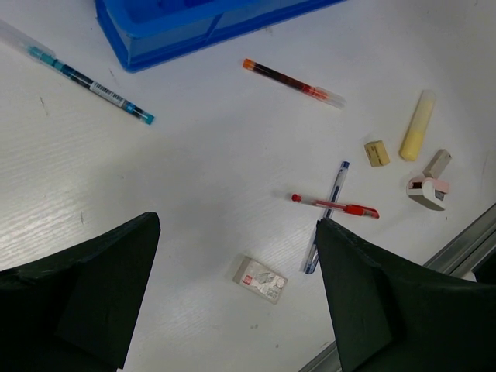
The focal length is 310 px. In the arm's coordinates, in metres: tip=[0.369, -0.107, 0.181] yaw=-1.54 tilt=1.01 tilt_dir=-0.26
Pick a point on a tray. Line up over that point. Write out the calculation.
Tray: at (155, 35)
Spot straight below the gripper: (173, 215)
Error right in the picture ~ -0.032 m
Error up in the picture ~ 0.133 m
Picture right, in the arm's axes = (cos(yaw), sin(yaw)) = (cos(-1.54), sin(-1.54)) = (0.031, -1.000)
Picture up, in the arm's axes = (-sin(yaw), cos(yaw)) = (1.000, 0.031)
Move = error right * picture right + error up * picture up = -0.032 * (0.031, -1.000) + 0.133 * (1.000, 0.031) = (0.132, 0.036) m
New position = tip + move = (0.369, -0.107) + (0.132, 0.036) = (0.501, -0.071) m
Distance to move = sqrt(0.132**2 + 0.036**2) = 0.137 m
Lined up already (within 0.02 m)? 0.137 >= 0.02, so no
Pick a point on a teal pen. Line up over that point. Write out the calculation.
Teal pen: at (89, 81)
Spot straight below the gripper: (173, 215)
Error right in the picture ~ -0.078 m
Error up in the picture ~ 0.118 m
Picture right, in the arm's axes = (cos(yaw), sin(yaw)) = (cos(-1.54), sin(-1.54)) = (0.031, -1.000)
Picture up, in the arm's axes = (-sin(yaw), cos(yaw)) = (1.000, 0.031)
Move = error right * picture right + error up * picture up = -0.078 * (0.031, -1.000) + 0.118 * (1.000, 0.031) = (0.116, 0.082) m
New position = tip + move = (0.369, -0.107) + (0.116, 0.082) = (0.485, -0.025) m
Distance to move = sqrt(0.116**2 + 0.082**2) = 0.142 m
Lined up already (within 0.02 m)? 0.142 >= 0.02, so no
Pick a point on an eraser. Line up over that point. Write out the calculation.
Eraser: at (260, 278)
Spot straight below the gripper: (173, 215)
Error right in the picture ~ 0.091 m
Error up in the picture ~ -0.068 m
Picture right, in the arm's axes = (cos(yaw), sin(yaw)) = (cos(-1.54), sin(-1.54)) = (0.031, -1.000)
Picture up, in the arm's axes = (-sin(yaw), cos(yaw)) = (1.000, 0.031)
Move = error right * picture right + error up * picture up = 0.091 * (0.031, -1.000) + (-0.068) * (1.000, 0.031) = (-0.065, -0.093) m
New position = tip + move = (0.369, -0.107) + (-0.065, -0.093) = (0.304, -0.200) m
Distance to move = sqrt((-0.065)**2 + (-0.093)**2) = 0.113 m
Lined up already (within 0.02 m)? 0.113 >= 0.02, so no
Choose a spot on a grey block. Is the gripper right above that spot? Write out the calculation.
Grey block: at (437, 163)
Spot straight below the gripper: (173, 215)
Error right in the picture ~ 0.386 m
Error up in the picture ~ 0.076 m
Picture right, in the arm's axes = (cos(yaw), sin(yaw)) = (cos(-1.54), sin(-1.54)) = (0.031, -1.000)
Picture up, in the arm's axes = (-sin(yaw), cos(yaw)) = (1.000, 0.031)
Move = error right * picture right + error up * picture up = 0.386 * (0.031, -1.000) + 0.076 * (1.000, 0.031) = (0.088, -0.384) m
New position = tip + move = (0.369, -0.107) + (0.088, -0.384) = (0.457, -0.491) m
Distance to move = sqrt(0.088**2 + (-0.384)**2) = 0.394 m
Lined up (within 0.02 m)? 0.394 >= 0.02, so no
